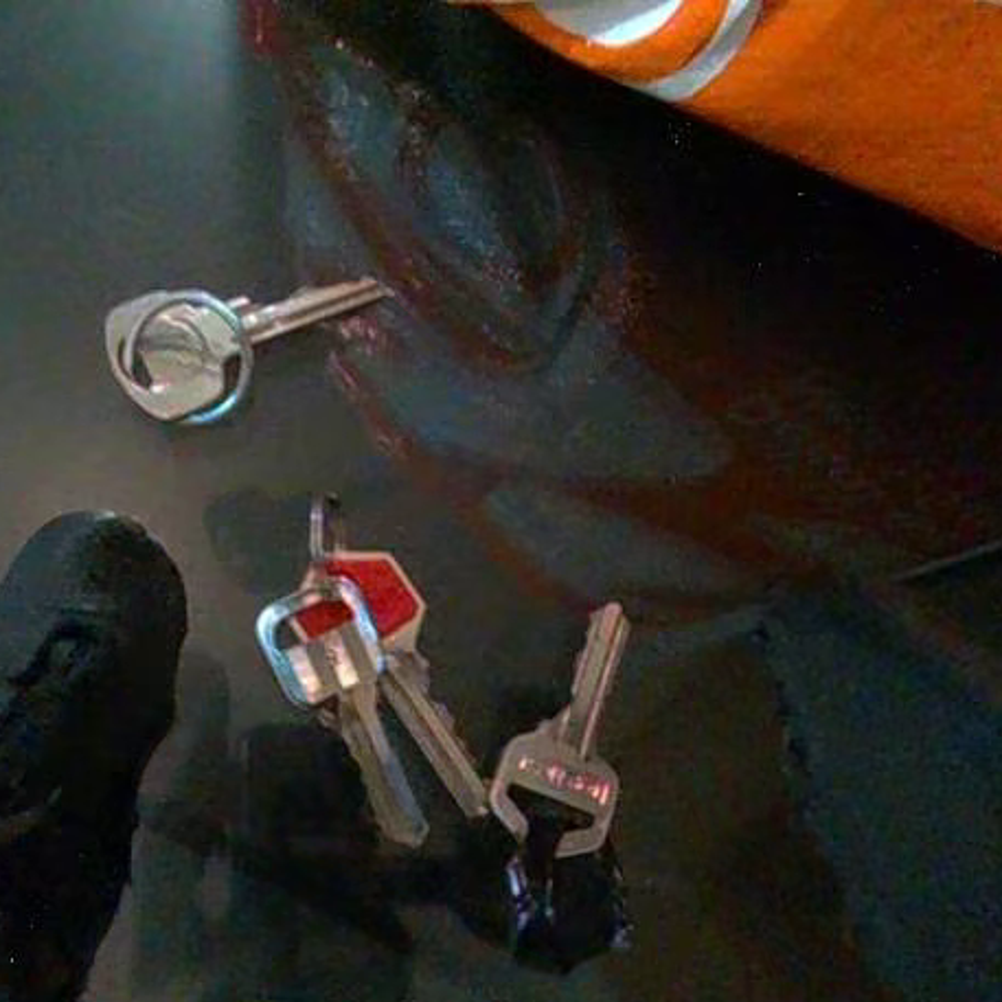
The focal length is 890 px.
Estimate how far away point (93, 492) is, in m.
0.145
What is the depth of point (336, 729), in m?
0.135
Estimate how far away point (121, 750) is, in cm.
7.6
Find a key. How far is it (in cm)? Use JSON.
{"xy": [551, 761], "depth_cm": 13.4}
